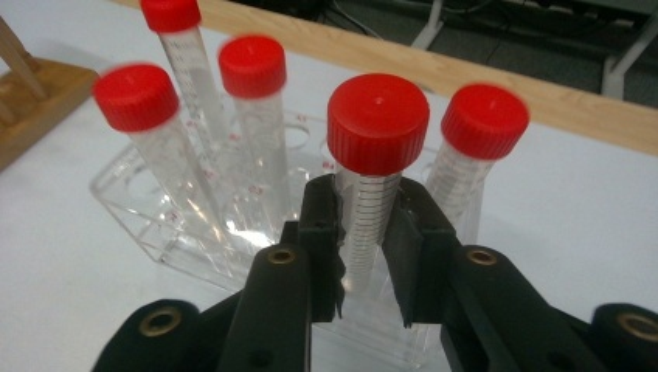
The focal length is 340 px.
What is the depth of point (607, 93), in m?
1.231
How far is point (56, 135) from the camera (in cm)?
25.9
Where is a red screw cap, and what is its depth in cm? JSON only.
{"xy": [173, 16], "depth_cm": 12.7}
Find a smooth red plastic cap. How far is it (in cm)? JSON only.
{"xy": [488, 117], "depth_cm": 8.6}
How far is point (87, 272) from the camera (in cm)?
19.3
